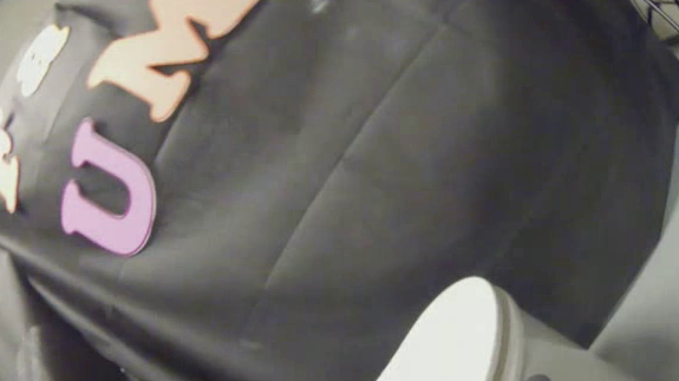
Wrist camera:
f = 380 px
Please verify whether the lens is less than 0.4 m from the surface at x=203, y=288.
no
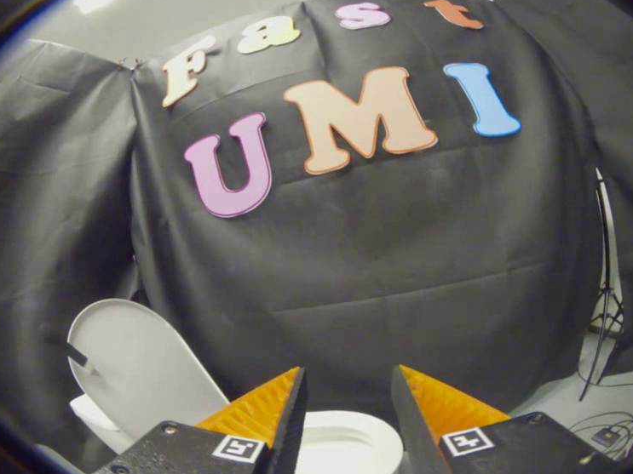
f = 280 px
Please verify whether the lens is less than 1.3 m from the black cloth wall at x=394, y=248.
yes
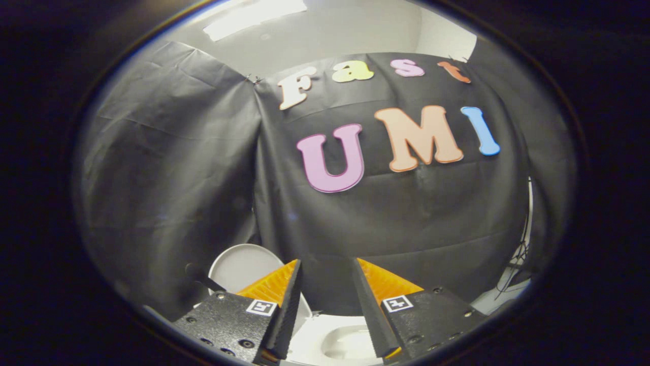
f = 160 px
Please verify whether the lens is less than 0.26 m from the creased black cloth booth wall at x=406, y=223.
no
